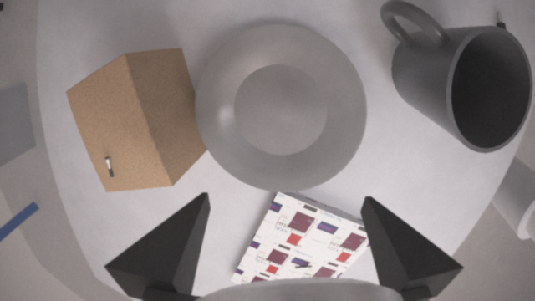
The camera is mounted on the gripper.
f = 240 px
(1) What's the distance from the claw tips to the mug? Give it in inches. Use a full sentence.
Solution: The mug sits 6.9 in from the gripper's fingertips.
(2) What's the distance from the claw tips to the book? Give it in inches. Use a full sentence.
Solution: The book sits 6.1 in from the gripper's fingertips.
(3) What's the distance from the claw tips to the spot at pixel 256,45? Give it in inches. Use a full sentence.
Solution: The spot at pixel 256,45 sits 5.0 in from the gripper's fingertips.
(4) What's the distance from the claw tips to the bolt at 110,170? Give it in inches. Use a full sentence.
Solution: The bolt at 110,170 sits 5.9 in from the gripper's fingertips.
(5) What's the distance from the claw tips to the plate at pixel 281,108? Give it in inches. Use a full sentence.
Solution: The plate sits 4.3 in from the gripper's fingertips.
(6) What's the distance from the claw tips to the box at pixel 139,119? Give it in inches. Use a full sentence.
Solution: The box sits 4.5 in from the gripper's fingertips.
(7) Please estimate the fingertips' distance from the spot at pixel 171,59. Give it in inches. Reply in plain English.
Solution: Straight-line range from the fingertips to the spot at pixel 171,59: 6.1 in.
